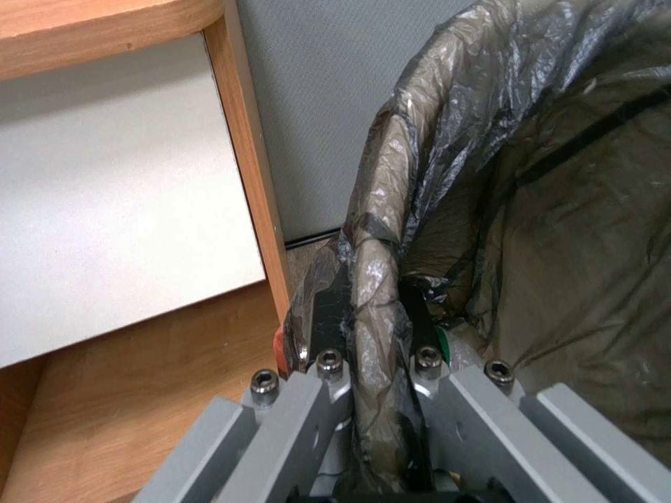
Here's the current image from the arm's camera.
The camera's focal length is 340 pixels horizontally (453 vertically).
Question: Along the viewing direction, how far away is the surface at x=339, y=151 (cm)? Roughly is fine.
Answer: I'd say 61 cm.

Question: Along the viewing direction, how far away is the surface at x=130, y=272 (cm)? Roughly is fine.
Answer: I'd say 23 cm.

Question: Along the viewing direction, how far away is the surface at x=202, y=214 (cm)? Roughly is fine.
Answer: I'd say 22 cm.

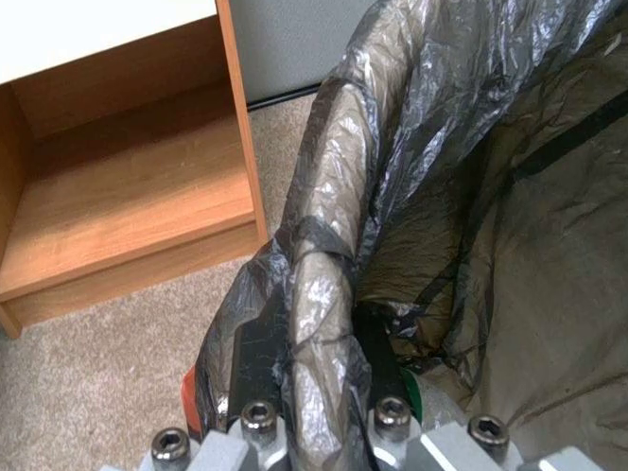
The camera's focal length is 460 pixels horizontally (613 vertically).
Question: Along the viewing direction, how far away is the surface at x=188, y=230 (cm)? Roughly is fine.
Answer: I'd say 64 cm.

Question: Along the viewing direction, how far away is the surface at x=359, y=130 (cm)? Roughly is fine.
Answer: I'd say 12 cm.

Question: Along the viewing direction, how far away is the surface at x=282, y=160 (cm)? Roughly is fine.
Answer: I'd say 83 cm.

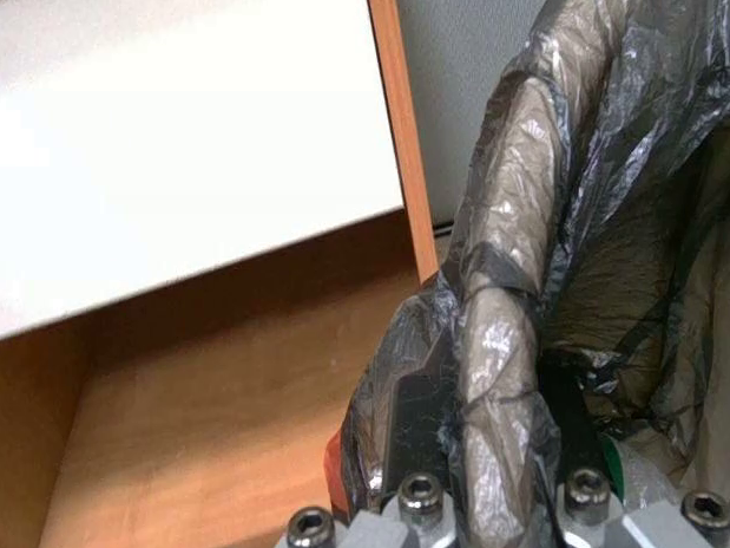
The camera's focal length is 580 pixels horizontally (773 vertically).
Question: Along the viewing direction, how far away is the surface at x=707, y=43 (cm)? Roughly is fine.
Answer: I'd say 14 cm.

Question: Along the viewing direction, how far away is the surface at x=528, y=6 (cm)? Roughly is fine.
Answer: I'd say 62 cm.

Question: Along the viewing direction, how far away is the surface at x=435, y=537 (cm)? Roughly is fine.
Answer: I'd say 10 cm.

